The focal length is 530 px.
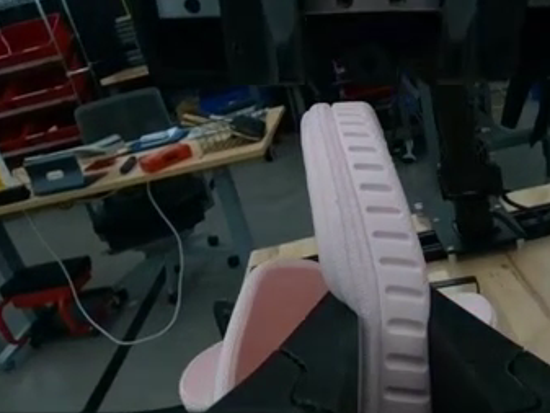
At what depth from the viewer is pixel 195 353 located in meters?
2.35

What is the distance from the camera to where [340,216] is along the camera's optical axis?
3.88 inches

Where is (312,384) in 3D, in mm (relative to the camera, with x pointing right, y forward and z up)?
(5, 65, -22)

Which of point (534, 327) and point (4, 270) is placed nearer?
point (534, 327)

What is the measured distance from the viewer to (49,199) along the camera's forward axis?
2182 mm

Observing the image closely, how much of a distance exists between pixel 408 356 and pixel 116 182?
2138mm

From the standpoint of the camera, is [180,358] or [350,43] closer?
[350,43]

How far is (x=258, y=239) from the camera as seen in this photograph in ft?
10.40

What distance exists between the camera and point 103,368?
245.5cm

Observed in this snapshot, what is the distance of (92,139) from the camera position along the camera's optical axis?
2.87 m

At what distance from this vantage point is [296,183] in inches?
151.85

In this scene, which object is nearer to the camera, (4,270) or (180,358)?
(180,358)

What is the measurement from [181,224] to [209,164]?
27.00 inches

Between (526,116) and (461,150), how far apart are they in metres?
1.92

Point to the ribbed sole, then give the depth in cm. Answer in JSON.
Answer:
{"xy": [372, 239], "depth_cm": 9.3}

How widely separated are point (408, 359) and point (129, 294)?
3.10m

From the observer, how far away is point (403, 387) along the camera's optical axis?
0.08 metres

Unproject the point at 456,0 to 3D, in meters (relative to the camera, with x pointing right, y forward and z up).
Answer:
(0.063, 0.179, 0.071)
